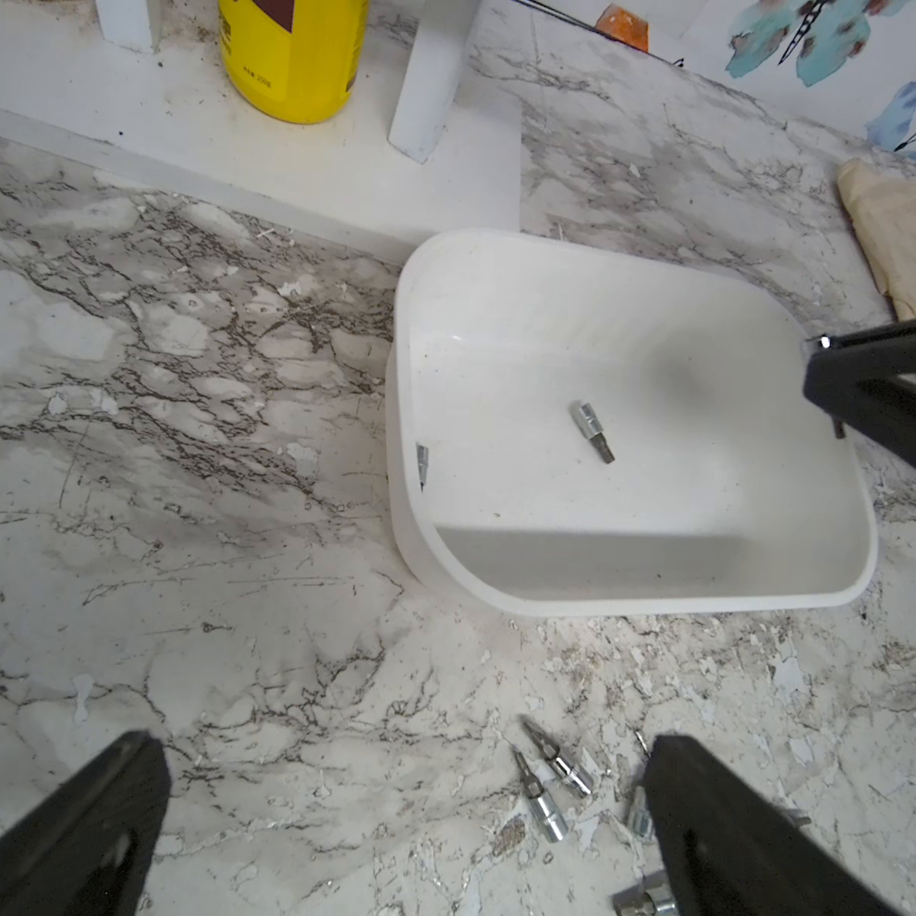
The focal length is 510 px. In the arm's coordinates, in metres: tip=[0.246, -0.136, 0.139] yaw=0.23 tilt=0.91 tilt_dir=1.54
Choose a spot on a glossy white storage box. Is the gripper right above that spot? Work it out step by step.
Glossy white storage box: pixel (725, 517)
Where the gripper would land: (304, 724)
Gap right in the image ≈ 0.241 m
Gap up in the image ≈ 0.101 m
Image right, in the arm's axes = (cos(yaw), sin(yaw)) = (cos(0.23), sin(0.23)) = (0.974, 0.228)
Image up, in the arm's axes = (-sin(yaw), cos(yaw)) = (-0.228, 0.974)
Move = gap right × image right + gap up × image up = 0.241 × (0.974, 0.228) + 0.101 × (-0.228, 0.974) = (0.212, 0.153) m
Goal = tip + move = (0.246, -0.136) + (0.212, 0.153) = (0.458, 0.017) m
Length of the move = √(0.212² + 0.153²) = 0.261 m
Lined up (within 0.02 m)? 0.261 ≥ 0.02, so no
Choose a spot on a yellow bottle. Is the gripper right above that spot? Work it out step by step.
Yellow bottle: pixel (292, 43)
Where the gripper would land: (304, 724)
Gap right in the image ≈ -0.035 m
Gap up in the image ≈ 0.277 m
Image right, in the arm's axes = (cos(yaw), sin(yaw)) = (cos(0.23), sin(0.23)) = (0.974, 0.228)
Image up, in the arm's axes = (-sin(yaw), cos(yaw)) = (-0.228, 0.974)
Move = gap right × image right + gap up × image up = -0.035 × (0.974, 0.228) + 0.277 × (-0.228, 0.974) = (-0.097, 0.262) m
Goal = tip + move = (0.246, -0.136) + (-0.097, 0.262) = (0.149, 0.126) m
Length of the move = √((-0.097)² + 0.262²) = 0.279 m
Lined up (within 0.02 m)? 0.279 ≥ 0.02, so no
